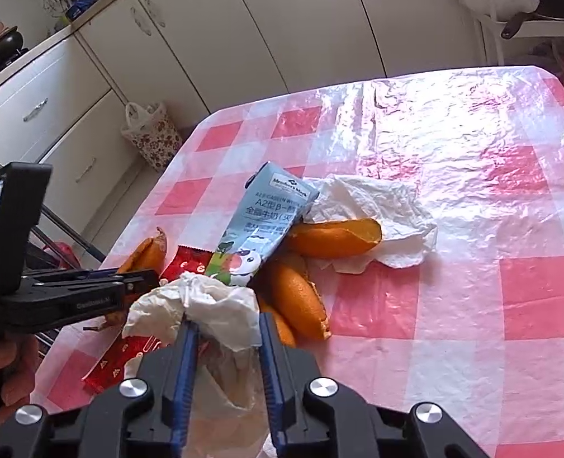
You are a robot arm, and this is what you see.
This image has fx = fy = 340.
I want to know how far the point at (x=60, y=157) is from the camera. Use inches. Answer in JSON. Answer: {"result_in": 43.8}
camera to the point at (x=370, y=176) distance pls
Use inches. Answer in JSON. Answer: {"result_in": 11.3}
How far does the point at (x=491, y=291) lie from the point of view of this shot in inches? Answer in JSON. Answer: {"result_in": 7.1}
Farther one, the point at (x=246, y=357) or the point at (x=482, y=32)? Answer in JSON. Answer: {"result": "point at (x=482, y=32)"}
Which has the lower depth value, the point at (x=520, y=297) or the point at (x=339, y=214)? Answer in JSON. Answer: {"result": "point at (x=520, y=297)"}
